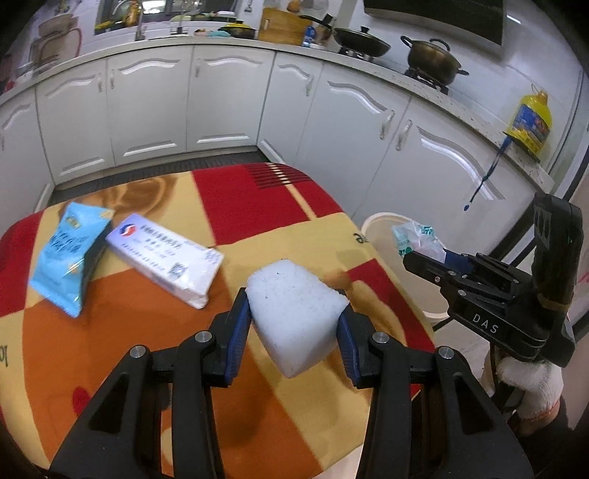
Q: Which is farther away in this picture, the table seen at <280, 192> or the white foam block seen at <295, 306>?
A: The table.
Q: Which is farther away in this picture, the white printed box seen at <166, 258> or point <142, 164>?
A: Point <142, 164>.
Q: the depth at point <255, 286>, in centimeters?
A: 11.2 cm.
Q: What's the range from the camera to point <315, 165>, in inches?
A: 38.3 in.
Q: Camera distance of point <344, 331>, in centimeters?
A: 8.8 cm.
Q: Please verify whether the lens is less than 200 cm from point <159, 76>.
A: Yes.
